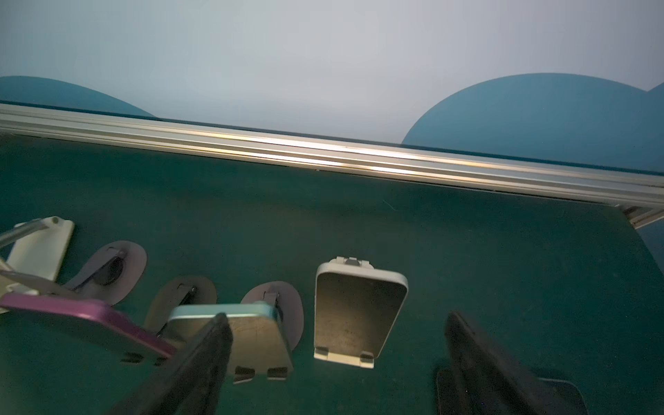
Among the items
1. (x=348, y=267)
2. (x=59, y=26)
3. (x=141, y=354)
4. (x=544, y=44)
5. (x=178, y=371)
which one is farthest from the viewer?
(x=59, y=26)

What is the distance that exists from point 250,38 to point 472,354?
1.073 ft

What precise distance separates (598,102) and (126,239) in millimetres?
648

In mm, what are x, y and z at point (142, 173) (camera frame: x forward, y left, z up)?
(405, 332, 29)

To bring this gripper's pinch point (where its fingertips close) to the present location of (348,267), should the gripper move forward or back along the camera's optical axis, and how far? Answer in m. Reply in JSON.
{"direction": "forward", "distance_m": 0.080}

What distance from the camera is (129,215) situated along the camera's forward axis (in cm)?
36.2

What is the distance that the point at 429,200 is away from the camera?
1.280 ft

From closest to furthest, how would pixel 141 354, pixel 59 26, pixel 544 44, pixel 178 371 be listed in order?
pixel 178 371, pixel 141 354, pixel 544 44, pixel 59 26

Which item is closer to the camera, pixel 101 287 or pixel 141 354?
pixel 141 354

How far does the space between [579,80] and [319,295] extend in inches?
14.13

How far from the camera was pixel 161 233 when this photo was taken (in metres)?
0.35

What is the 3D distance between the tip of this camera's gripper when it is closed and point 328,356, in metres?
0.21

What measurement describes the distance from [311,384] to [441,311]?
0.582 ft

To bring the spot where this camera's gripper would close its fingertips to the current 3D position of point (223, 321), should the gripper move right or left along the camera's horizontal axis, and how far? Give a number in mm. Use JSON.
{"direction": "left", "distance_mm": 43}

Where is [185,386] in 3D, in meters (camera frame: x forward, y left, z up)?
(0.071, 0.045, -0.056)

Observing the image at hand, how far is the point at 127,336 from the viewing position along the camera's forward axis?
0.556 ft

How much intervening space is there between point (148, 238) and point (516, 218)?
22.46 inches

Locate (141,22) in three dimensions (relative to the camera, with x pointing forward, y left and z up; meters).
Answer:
(0.274, 0.227, 0.185)

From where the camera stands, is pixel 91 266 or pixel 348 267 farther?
pixel 91 266

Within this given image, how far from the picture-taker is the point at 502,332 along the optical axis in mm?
290

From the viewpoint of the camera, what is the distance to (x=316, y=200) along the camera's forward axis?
385 mm

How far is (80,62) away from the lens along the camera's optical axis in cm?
32.3

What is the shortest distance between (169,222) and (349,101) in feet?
1.05

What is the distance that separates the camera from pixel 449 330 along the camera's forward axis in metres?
0.09

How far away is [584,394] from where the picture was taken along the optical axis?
26.0cm

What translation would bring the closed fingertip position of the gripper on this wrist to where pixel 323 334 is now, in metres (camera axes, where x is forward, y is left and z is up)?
(0.141, 0.010, -0.085)

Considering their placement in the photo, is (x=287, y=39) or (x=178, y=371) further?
(x=287, y=39)
